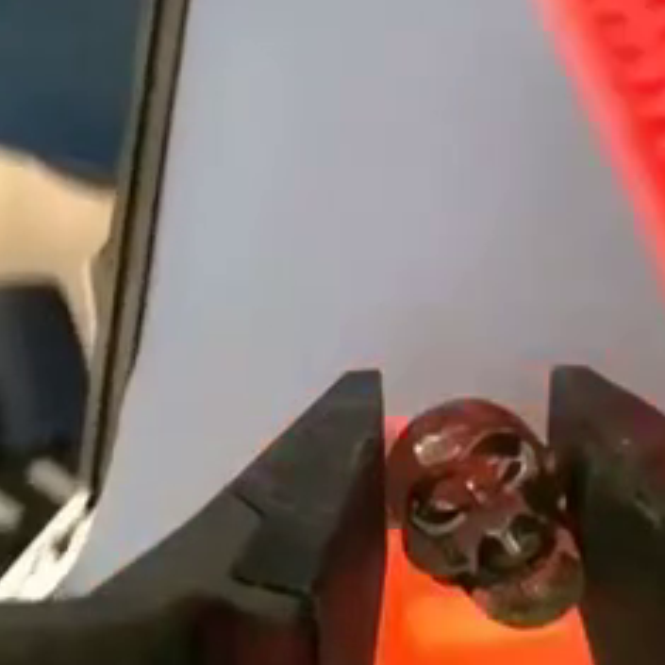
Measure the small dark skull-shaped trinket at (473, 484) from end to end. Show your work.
Physical size ≈ 2.3 cm
Edge pixels: (452, 403), (510, 625)
Size in the image = sqrt((510 - 452)^2 + (625 - 403)^2) = 229 px
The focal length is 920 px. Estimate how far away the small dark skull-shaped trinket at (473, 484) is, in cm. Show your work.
Distance = focal length * physical size / size in the image = 920 * 2.3 / 229 = 9.2 cm
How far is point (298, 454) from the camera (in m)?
0.08
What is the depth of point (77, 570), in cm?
32.0
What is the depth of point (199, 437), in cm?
29.1
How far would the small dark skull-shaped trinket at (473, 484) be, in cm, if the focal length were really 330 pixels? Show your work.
Distance = focal length * physical size / size in the image = 330 * 2.3 / 229 = 3.3 cm
